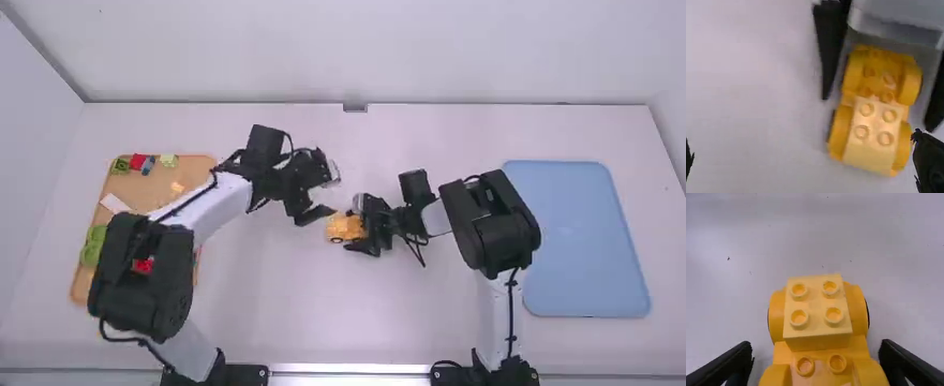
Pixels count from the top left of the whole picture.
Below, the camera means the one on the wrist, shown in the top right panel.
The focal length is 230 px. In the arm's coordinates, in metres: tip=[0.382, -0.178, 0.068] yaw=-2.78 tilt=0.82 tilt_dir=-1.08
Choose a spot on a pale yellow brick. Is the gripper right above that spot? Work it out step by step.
Pale yellow brick: pixel (874, 128)
Spot straight below the gripper: (820, 147)
Error right in the picture ≈ 0.040 m
Error up in the picture ≈ 0.013 m
Picture right, in the arm's axes = (cos(yaw), sin(yaw)) = (cos(-2.78), sin(-2.78)) = (-0.935, -0.354)
Picture up, in the arm's axes = (-sin(yaw), cos(yaw)) = (0.354, -0.935)
Move = error right * picture right + error up * picture up = 0.040 * (-0.935, -0.354) + 0.013 * (0.354, -0.935) = (-0.033, -0.026) m
New position = tip + move = (0.382, -0.178) + (-0.033, -0.026) = (0.349, -0.204) m
Length of the move = sqrt((-0.033)^2 + (-0.026)^2) = 0.042 m
Lined up (within 0.02 m)? 0.042 >= 0.02, so no
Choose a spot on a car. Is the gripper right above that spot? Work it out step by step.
Car: pixel (879, 70)
Spot straight below the gripper: (820, 147)
Error right in the picture ≈ 0.051 m
Error up in the picture ≈ 0.059 m
Picture right, in the arm's axes = (cos(yaw), sin(yaw)) = (cos(-2.78), sin(-2.78)) = (-0.935, -0.354)
Picture up, in the arm's axes = (-sin(yaw), cos(yaw)) = (0.354, -0.935)
Move = error right * picture right + error up * picture up = 0.051 * (-0.935, -0.354) + 0.059 * (0.354, -0.935) = (-0.027, -0.073) m
New position = tip + move = (0.382, -0.178) + (-0.027, -0.073) = (0.355, -0.251) m
Length of the move = sqrt((-0.027)^2 + (-0.073)^2) = 0.078 m
Lined up (within 0.02 m)? 0.078 >= 0.02, so no
